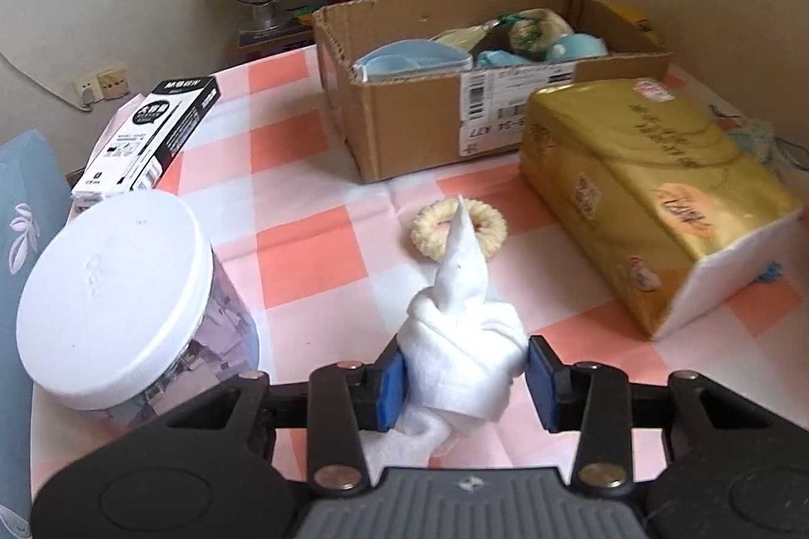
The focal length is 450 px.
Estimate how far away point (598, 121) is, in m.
0.214
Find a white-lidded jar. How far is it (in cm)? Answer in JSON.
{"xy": [131, 318], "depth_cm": 11.9}
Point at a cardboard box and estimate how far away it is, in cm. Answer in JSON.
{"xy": [403, 125], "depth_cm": 23.9}
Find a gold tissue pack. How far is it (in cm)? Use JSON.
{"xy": [678, 217], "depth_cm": 17.0}
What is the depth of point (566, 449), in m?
0.164
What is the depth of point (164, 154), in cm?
27.0
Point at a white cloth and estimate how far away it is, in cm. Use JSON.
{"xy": [463, 345], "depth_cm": 12.7}
